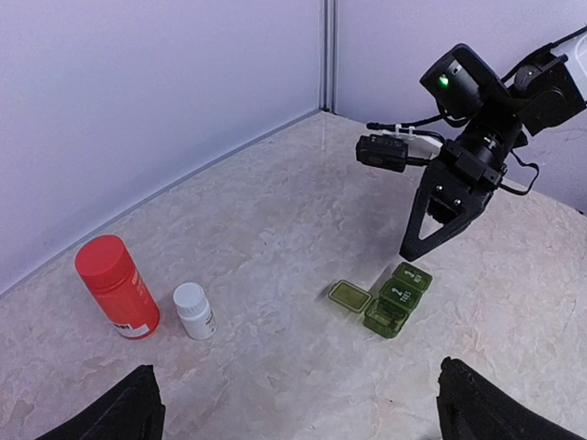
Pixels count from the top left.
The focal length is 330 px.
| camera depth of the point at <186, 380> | 28 centimetres |
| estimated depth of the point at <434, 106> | 65 centimetres |
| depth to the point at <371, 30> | 65 centimetres |
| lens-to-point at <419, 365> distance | 28 centimetres |
